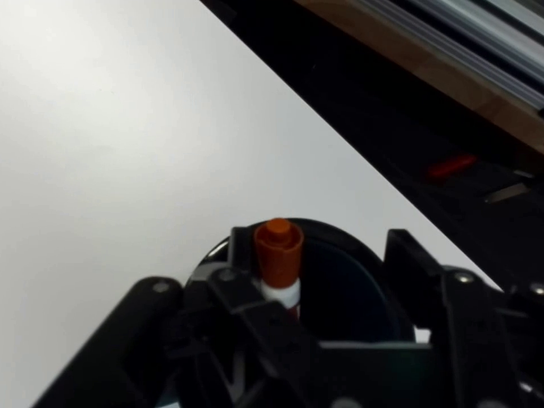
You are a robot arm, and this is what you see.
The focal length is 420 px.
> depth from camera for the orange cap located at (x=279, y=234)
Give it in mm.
161 millimetres
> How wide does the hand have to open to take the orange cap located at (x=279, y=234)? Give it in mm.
18 millimetres
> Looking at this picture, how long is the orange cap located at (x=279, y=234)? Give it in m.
0.029 metres
